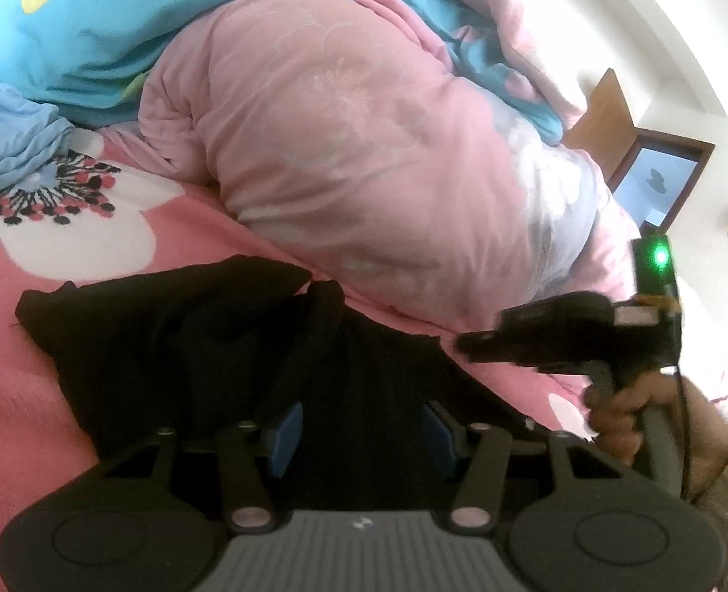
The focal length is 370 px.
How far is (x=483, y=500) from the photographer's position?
0.063m

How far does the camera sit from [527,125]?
0.348 m

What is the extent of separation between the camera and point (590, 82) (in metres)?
1.918

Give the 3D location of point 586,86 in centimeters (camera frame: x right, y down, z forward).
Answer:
(152.3, -148.1, 193.2)

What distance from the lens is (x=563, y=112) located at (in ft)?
1.149

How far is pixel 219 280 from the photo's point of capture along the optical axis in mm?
180

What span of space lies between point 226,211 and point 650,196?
9.179ft

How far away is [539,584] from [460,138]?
30.3 cm

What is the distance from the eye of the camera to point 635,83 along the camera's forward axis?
1.952 m

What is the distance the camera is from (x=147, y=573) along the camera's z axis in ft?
0.126

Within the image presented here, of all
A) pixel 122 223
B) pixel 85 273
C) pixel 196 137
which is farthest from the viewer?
pixel 196 137

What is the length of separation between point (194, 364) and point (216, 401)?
0.056ft

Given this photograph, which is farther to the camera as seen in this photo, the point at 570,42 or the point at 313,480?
the point at 570,42

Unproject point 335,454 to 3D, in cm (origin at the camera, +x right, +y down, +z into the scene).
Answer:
(-1.2, 6.9, 15.2)

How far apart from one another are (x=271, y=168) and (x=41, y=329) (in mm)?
183

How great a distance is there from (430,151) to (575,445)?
23.7 cm

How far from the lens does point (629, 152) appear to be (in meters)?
2.169

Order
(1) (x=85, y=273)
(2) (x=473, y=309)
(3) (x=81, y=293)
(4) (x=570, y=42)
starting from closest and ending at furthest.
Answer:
(3) (x=81, y=293), (1) (x=85, y=273), (2) (x=473, y=309), (4) (x=570, y=42)

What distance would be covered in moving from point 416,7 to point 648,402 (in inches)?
19.59

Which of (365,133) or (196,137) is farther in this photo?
(196,137)

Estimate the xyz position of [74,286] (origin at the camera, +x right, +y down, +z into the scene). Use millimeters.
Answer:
(-119, -6, 119)

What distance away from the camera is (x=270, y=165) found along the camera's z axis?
0.241 metres
